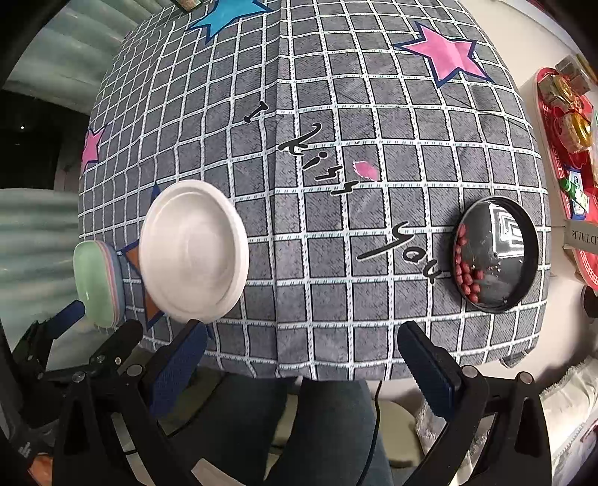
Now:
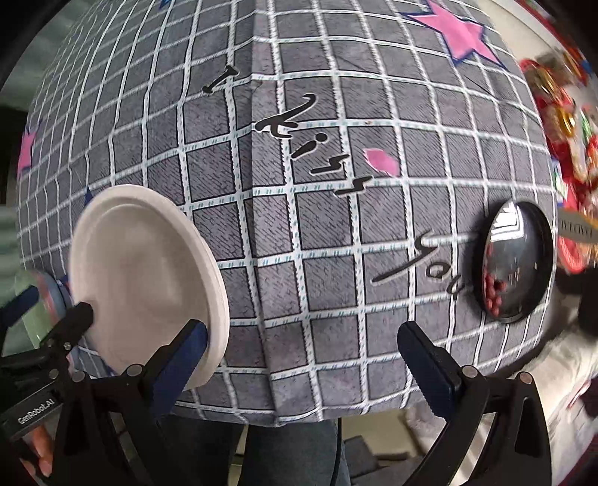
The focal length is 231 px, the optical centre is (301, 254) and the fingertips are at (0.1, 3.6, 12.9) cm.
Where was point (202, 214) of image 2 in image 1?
[241, 205]
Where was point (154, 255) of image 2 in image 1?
[204, 229]
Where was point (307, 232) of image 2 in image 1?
[311, 220]
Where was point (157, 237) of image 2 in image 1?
[208, 217]
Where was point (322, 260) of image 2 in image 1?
[321, 239]
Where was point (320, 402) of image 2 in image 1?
[312, 355]
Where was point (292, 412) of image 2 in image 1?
[289, 360]
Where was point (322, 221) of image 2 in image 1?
[321, 212]
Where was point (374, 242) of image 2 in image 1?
[359, 228]
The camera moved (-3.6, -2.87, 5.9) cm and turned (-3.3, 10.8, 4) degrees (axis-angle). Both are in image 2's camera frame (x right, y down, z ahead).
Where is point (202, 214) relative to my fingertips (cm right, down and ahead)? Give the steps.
In image 1: (241, 205)
Lens distortion: small
With the camera's turn undone = (241, 205) rotated by (3.3, -10.8, -4) degrees = (186, 193)
Shift in y = 193 − 214 = -21 px
Pixels from centre = 193 − 254 = -61 px
Depth = (focal length × move down − pixels from centre × move ahead) ÷ shift = (231 × (-2.87) − (-61) × 5.9) ÷ (-21) = (-662.97 − (-359.9)) ÷ (-21) = -303.07 ÷ (-21) = 14.4 cm
Right of the camera ≈ -6.7 cm
Down from the camera ≈ -2.7 cm
Offset = (right, down, depth) − fingertips = (-6.7, -2.7, 14.4) − (0.1, 3.6, 12.9) = (-6.8, -6.3, 1.5) cm
Would closing now pinch that exact spot? no
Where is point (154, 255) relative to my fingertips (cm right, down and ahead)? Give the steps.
In image 1: (204, 229)
Lens distortion: significant, but it mostly cancels in the depth
With the camera's turn undone = (204, 229) rotated by (3.3, -10.8, -4) degrees = (144, 221)
Shift in y = 221 − 255 = -34 px
Pixels from centre = 221 − 254 = -33 px
Depth = (focal length × move down − pixels from centre × move ahead) ÷ shift = (231 × (-2.87) − (-33) × 5.9) ÷ (-34) = (-662.97 − (-194.7)) ÷ (-34) = -468.27 ÷ (-34) = 13.8 cm
Right of the camera ≈ -10.2 cm
Down from the camera ≈ 0.1 cm
Offset = (right, down, depth) − fingertips = (-10.2, 0.1, 13.8) − (0.1, 3.6, 12.9) = (-10.3, -3.5, 0.9) cm
Would closing now pinch that exact spot? no
